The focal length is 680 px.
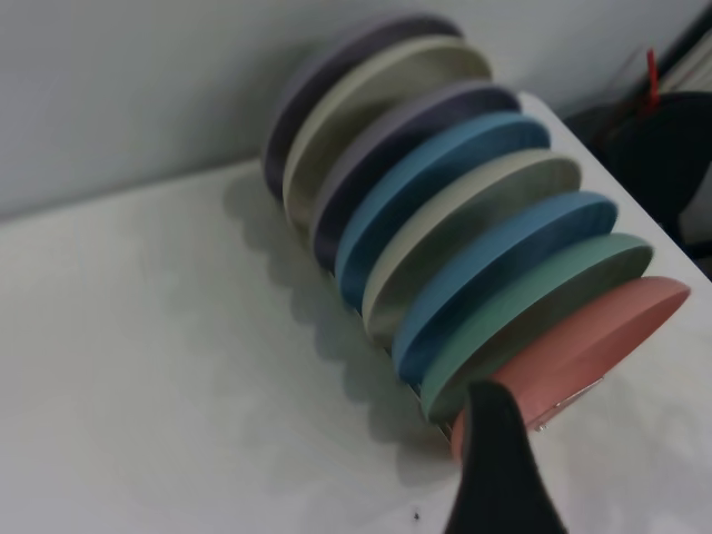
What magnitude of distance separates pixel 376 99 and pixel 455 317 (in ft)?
0.539

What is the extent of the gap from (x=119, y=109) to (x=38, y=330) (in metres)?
0.163

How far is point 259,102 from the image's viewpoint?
0.561 metres

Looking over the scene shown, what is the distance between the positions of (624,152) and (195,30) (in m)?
0.772

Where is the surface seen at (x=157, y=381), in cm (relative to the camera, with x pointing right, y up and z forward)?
(-14.3, -7.4, 47.4)

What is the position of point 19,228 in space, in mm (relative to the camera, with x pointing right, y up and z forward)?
(-249, 34, 498)

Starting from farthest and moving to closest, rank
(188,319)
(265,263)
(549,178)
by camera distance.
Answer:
(265,263), (188,319), (549,178)

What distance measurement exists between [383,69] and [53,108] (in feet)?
0.721

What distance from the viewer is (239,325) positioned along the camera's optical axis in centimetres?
52.2

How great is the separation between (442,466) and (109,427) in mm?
240

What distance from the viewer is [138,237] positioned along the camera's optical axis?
53.2 cm

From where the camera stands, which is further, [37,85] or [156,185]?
[156,185]

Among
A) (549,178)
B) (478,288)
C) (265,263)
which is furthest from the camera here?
(265,263)

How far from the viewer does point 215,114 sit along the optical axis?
1.777 ft

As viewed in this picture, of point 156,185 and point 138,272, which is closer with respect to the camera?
point 138,272

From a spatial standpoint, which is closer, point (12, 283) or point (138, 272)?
point (12, 283)

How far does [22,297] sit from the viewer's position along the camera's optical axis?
471 millimetres

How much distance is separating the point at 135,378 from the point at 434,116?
10.61 inches

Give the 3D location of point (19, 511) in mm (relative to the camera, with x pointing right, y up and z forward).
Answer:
(-200, -138, 401)

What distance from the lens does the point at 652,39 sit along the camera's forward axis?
868 millimetres

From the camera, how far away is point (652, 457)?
603 mm

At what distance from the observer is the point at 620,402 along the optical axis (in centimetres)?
62.6

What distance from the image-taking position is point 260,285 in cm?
54.9
